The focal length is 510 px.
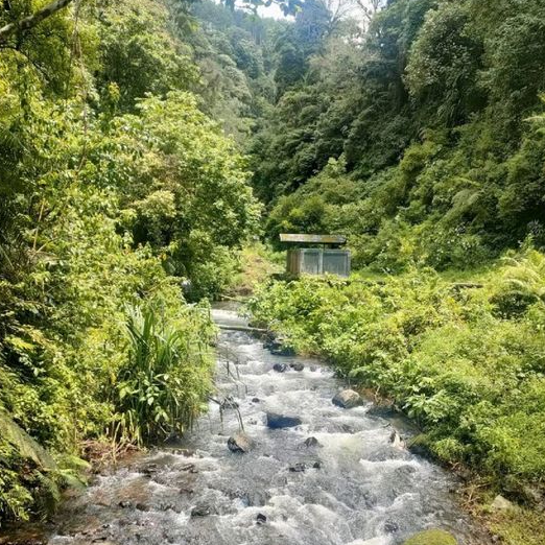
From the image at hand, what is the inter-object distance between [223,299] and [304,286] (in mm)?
5581

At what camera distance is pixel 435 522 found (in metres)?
5.34

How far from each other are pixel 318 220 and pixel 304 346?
1737cm

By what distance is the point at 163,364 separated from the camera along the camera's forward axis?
283 inches

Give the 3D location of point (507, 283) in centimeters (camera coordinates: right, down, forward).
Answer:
(473, 22, 1020)

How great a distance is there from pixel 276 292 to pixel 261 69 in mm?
45676

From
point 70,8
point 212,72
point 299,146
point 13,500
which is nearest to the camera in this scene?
point 13,500

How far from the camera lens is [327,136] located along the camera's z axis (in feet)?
114

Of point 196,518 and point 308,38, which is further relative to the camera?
point 308,38

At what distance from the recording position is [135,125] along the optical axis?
865 cm

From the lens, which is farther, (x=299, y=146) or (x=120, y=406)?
(x=299, y=146)

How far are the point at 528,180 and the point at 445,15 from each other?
1088 centimetres

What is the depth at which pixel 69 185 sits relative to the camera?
5754 millimetres

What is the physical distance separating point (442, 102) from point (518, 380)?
2176cm

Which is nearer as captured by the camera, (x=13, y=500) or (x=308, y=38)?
(x=13, y=500)

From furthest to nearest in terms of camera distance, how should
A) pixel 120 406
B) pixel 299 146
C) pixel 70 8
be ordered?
pixel 299 146
pixel 70 8
pixel 120 406

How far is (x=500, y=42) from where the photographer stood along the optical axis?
15.8 m

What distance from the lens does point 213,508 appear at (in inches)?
218

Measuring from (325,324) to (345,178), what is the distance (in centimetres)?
2019

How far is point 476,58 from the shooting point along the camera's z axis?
73.7ft

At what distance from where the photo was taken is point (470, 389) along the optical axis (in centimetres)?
720

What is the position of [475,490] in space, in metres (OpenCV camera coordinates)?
(2.35, 2.52, 5.83)

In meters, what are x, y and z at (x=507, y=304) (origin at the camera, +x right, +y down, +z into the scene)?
(4.66, 0.63, 10.04)
